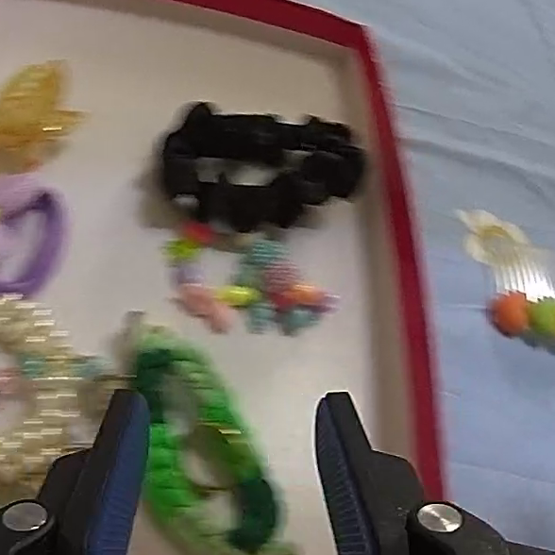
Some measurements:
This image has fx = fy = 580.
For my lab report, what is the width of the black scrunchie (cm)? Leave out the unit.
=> 8.0
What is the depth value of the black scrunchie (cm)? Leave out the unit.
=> 23.3
